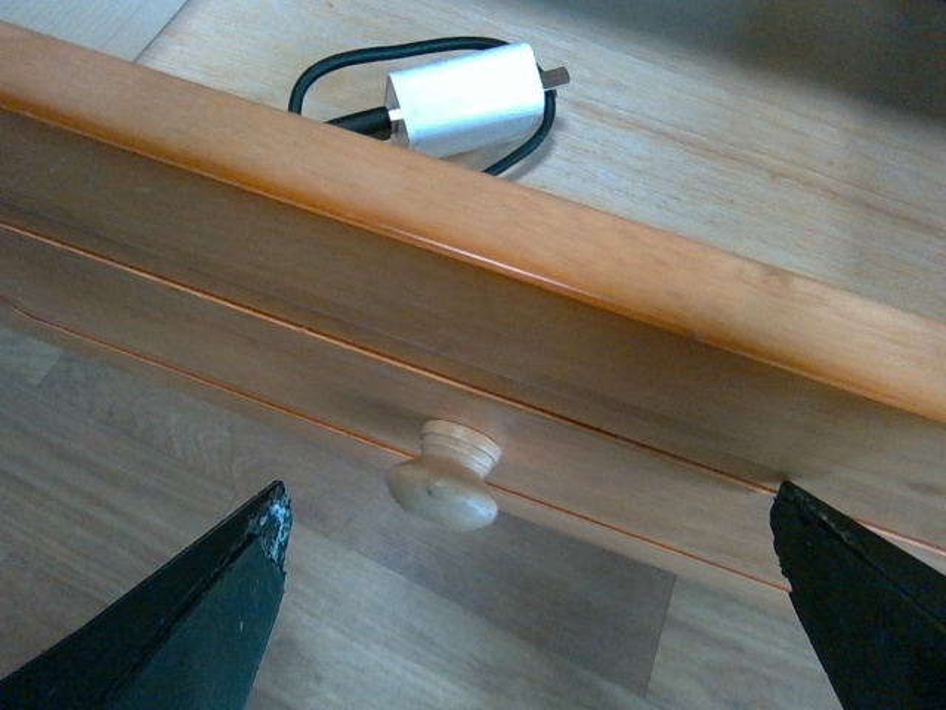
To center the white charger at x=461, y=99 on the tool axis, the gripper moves 1.2 cm left and 5.0 cm up.
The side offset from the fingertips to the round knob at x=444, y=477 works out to 1.3 cm left.
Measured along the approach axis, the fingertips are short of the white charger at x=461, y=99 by 11.4 cm.
